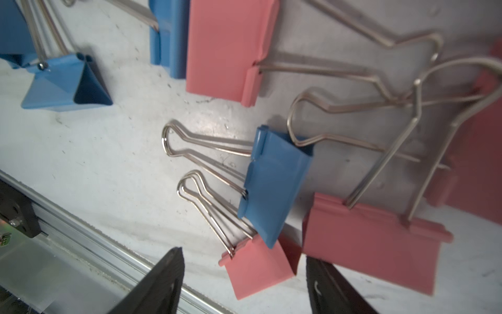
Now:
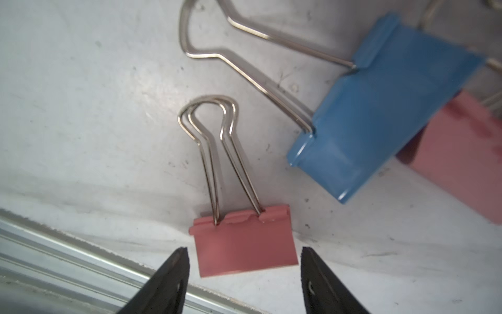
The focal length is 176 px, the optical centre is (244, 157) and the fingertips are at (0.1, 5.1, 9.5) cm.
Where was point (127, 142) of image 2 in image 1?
[154, 200]
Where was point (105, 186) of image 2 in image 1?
[148, 224]
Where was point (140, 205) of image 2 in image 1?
[168, 237]
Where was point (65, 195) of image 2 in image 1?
[131, 229]
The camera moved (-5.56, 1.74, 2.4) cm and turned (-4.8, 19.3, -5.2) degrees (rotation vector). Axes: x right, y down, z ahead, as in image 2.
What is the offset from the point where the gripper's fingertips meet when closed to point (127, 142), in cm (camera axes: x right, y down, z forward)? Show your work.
In image 1: (154, 200)
Lens distortion: small
With the camera's turn undone = (154, 200) rotated by (4.8, -19.3, 5.2) degrees = (58, 181)
Shift in x = 58 - 127 = -69 px
Pixels from centre = 58 - 244 = -186 px
Depth = (focal length * move right - pixels from centre * move ahead) / shift = (176 * (-5.56) - (-186) * 2.4) / (-69) = (-978.56 - (-446.4)) / (-69) = -532.16 / (-69) = 7.7 cm
Right of the camera = (x - centre x) * depth / focal length = (127 - 244) * 7.7 / 176 = -5.1 cm
Down from the camera = (y - centre y) * depth / focal length = (142 - 157) * 7.7 / 176 = -0.7 cm
Offset = (right, down, depth) - fingertips = (-5.1, -0.7, 7.7) - (0.1, 5.1, 9.5) = (-5.2, -5.8, -1.8) cm
Between the fingers? no
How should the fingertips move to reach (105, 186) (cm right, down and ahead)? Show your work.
In image 1: (148, 224)
Lens distortion: small
With the camera's turn undone = (148, 224) rotated by (4.8, -19.3, 5.2) degrees = (47, 211)
Shift in x = 47 - 105 = -58 px
Pixels from centre = 47 - 244 = -197 px
Depth = (focal length * move right - pixels from centre * move ahead) / shift = (176 * (-5.56) - (-197) * 2.4) / (-58) = (-978.56 - (-472.8)) / (-58) = -505.76 / (-58) = 8.7 cm
Right of the camera = (x - centre x) * depth / focal length = (105 - 244) * 8.7 / 176 = -6.9 cm
Down from the camera = (y - centre y) * depth / focal length = (186 - 157) * 8.7 / 176 = 1.4 cm
Offset = (right, down, depth) - fingertips = (-6.9, 1.4, 8.7) - (0.1, 5.1, 9.5) = (-7.0, -3.7, -0.8) cm
Between the fingers? no
